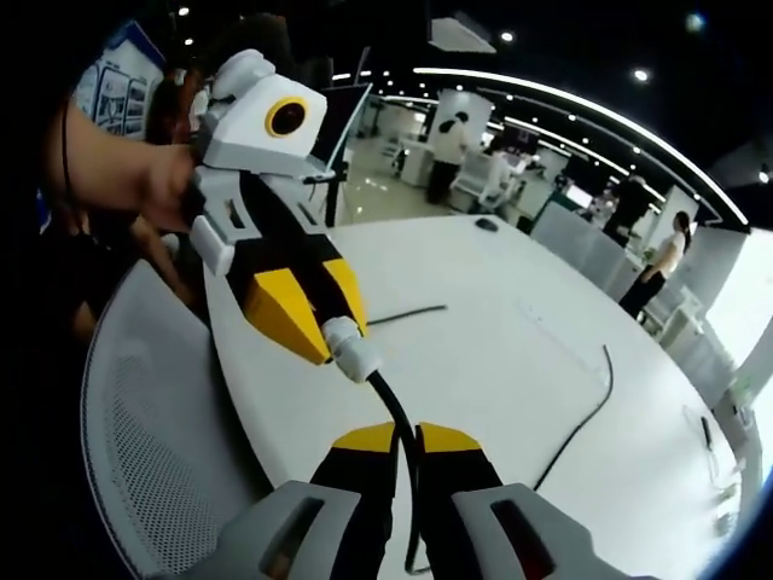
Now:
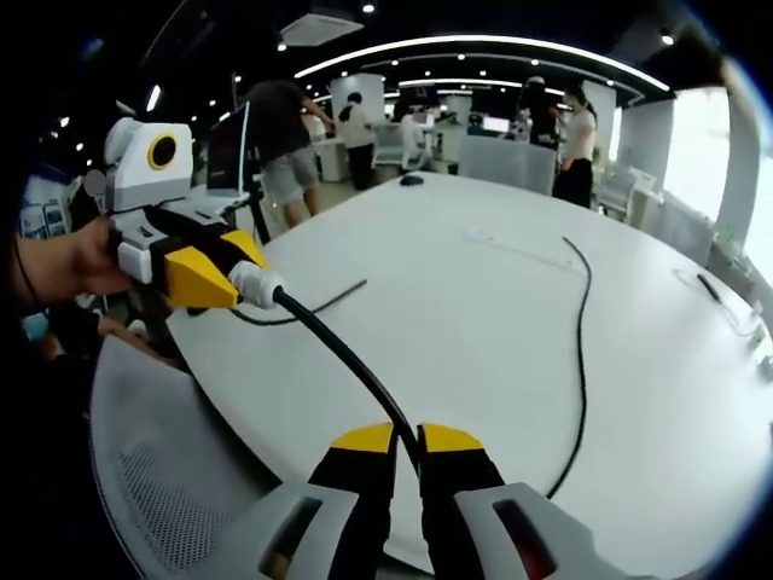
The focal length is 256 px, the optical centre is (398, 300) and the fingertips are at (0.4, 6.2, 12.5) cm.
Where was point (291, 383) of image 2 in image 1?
[312, 391]
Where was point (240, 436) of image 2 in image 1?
[243, 425]
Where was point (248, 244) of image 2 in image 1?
[349, 287]
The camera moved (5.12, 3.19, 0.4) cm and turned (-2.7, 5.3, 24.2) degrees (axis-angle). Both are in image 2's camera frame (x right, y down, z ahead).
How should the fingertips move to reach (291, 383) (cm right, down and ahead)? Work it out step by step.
In image 1: (312, 391)
Lens distortion: too large to triangulate
Depth ≈ 29.5 cm
Right of the camera ≈ -13.6 cm
Down from the camera ≈ 10.6 cm
From the fingertips = (right, down, depth) - fingertips = (-13.6, 10.6, 29.5) - (0.4, 6.2, 12.5) = (-14.0, 4.4, 17.0) cm
Is that point where the fingertips would close? no
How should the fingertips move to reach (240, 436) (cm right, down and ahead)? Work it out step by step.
In image 1: (243, 425)
Lens distortion: too large to triangulate
Depth ≈ 23.1 cm
Right of the camera ≈ -18.8 cm
Down from the camera ≈ 16.3 cm
From the fingertips = (right, down, depth) - fingertips = (-18.8, 16.3, 23.1) - (0.4, 6.2, 12.5) = (-19.2, 10.1, 10.6) cm
Is that point where the fingertips would close? no
